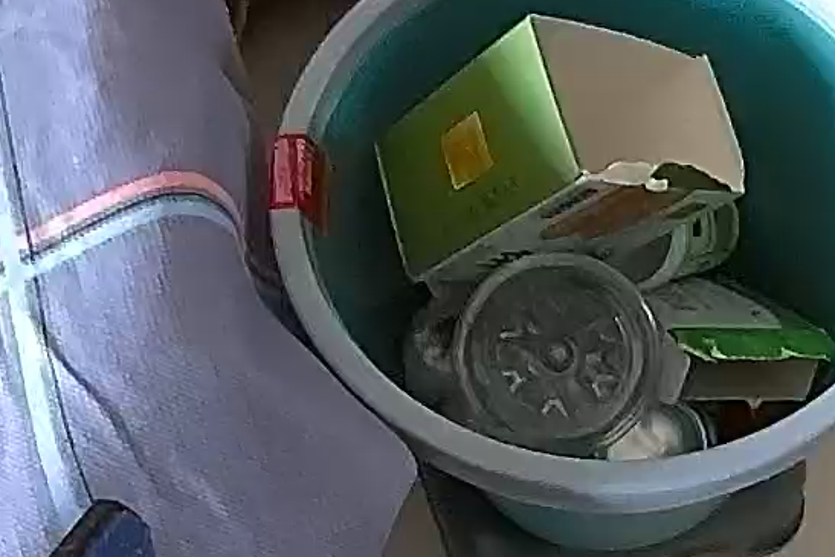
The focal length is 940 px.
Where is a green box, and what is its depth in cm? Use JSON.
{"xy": [579, 138], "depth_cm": 29.4}
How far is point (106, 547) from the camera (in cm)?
9.7
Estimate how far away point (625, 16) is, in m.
0.39
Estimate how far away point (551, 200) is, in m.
0.30
